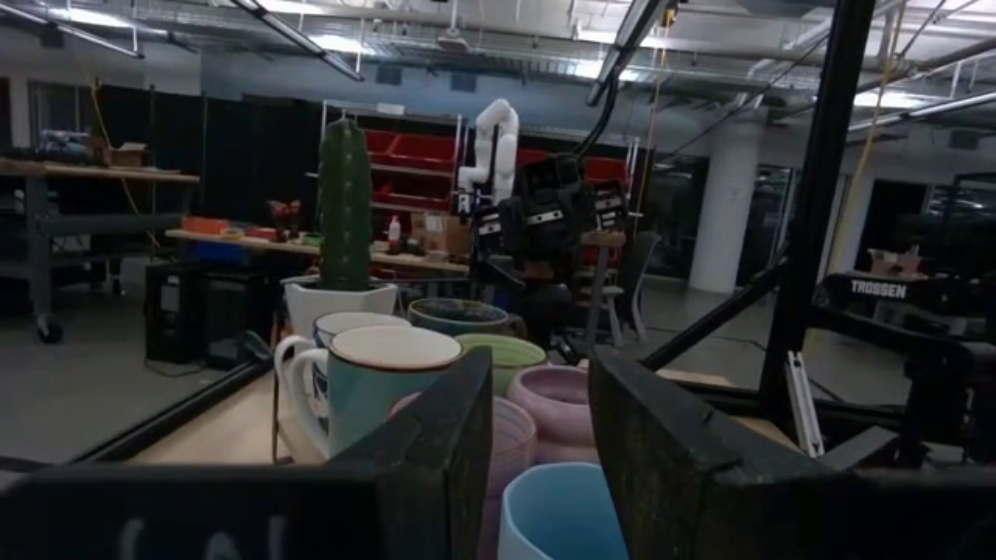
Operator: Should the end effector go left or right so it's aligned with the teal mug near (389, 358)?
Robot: Left.
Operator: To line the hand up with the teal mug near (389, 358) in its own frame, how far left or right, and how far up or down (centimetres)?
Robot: 8.3 centimetres to the left / 10.0 centimetres down.
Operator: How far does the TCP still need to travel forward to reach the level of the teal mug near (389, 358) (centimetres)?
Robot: Approx. 19.3 centimetres.
